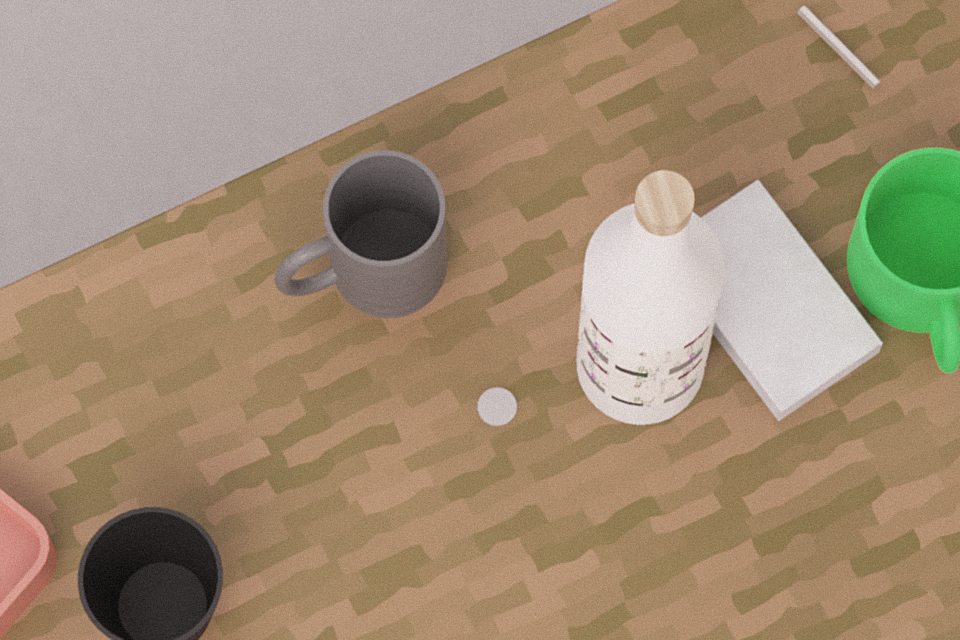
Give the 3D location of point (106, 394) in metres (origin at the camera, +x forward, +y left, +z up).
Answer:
(2.024, 0.222, -0.044)

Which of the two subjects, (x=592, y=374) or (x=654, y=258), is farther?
(x=592, y=374)

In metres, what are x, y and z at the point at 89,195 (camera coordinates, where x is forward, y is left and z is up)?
(2.897, 0.332, 0.106)

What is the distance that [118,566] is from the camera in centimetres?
196.5

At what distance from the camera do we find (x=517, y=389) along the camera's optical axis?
2.024 meters

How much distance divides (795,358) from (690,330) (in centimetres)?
17.1

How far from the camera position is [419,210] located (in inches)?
80.13

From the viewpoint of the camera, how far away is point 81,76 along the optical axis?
9.607 ft

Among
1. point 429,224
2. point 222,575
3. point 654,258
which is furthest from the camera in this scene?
point 429,224

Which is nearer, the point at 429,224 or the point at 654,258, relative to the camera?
the point at 654,258

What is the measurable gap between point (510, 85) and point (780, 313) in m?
0.221

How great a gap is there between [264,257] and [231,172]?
86.2 cm

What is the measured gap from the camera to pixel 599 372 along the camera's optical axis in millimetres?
1951

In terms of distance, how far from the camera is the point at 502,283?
2043 millimetres

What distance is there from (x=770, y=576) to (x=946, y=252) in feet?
0.741

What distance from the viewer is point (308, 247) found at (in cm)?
195.7

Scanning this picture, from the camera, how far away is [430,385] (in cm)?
202.5
